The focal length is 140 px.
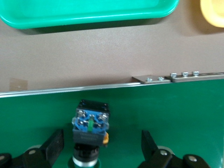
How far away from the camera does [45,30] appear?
0.693 feet

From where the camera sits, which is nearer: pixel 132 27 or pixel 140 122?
pixel 140 122

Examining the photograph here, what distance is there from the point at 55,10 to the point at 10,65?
114 millimetres

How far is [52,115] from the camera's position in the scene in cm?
16.1

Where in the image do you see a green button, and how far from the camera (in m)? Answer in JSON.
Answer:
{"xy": [90, 123], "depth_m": 0.126}

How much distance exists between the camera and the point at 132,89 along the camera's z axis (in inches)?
6.22

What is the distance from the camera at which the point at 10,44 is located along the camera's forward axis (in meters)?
0.213

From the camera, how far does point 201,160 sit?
0.312 feet

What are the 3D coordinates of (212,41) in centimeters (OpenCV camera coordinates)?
(16.5, -7.1, 22.1)

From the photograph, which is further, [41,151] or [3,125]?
[3,125]

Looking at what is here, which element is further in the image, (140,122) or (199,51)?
(199,51)

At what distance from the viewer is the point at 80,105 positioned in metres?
0.136

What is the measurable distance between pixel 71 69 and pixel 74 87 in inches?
2.70

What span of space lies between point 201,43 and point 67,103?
22.8 centimetres

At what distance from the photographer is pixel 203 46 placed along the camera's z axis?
22.2cm

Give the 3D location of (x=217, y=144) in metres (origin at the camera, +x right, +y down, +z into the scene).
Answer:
(0.139, 0.080, 0.179)

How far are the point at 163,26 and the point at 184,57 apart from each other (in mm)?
61

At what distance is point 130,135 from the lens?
169 millimetres
